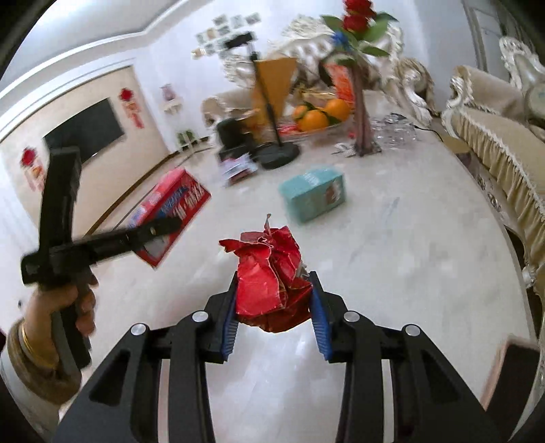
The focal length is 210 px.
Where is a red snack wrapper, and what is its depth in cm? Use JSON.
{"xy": [178, 196], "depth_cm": 20.5}
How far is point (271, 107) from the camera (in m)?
0.458
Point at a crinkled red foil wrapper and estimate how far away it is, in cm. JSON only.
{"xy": [273, 299], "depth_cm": 8.3}
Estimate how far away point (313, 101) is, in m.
0.697
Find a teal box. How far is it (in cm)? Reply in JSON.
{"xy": [309, 194], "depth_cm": 28.0}
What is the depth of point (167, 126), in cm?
300.4
